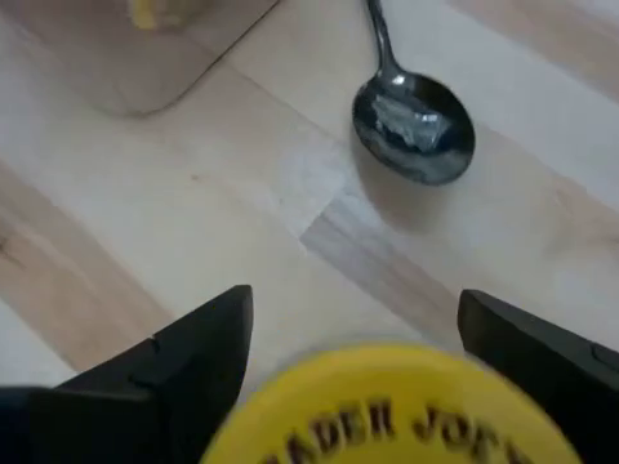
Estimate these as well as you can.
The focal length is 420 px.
The yellow-lidded jar at <386, 410> — depth in cm?
5.4
I want the one farther from the camera, pixel <141, 89> or the spoon at <412, 114>.
pixel <141, 89>
What's the distance from my viewpoint to pixel <357, 192> in cm?
17.0
